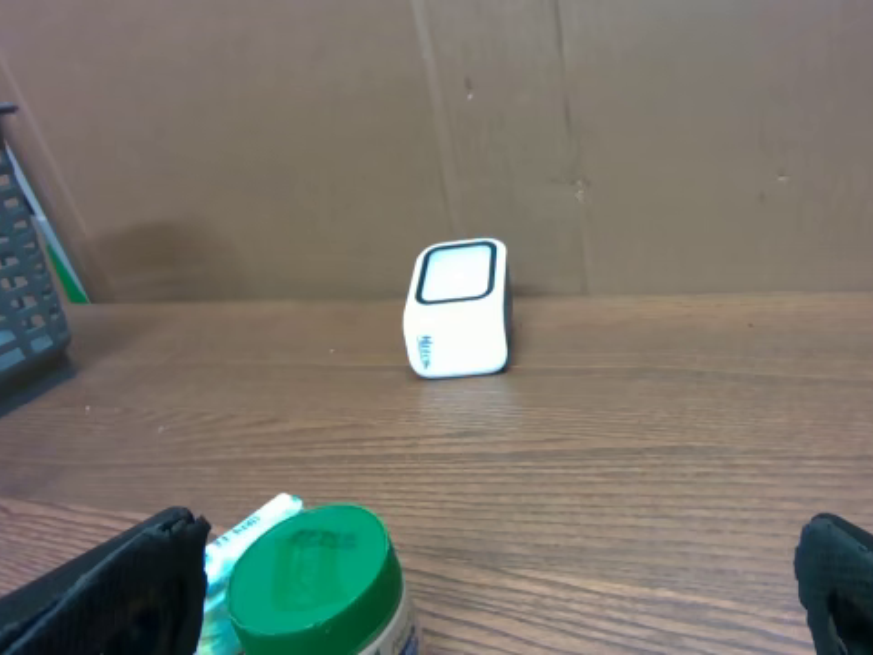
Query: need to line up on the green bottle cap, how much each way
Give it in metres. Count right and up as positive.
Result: [-0.079, -0.115]
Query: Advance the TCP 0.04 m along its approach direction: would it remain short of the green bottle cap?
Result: Yes.
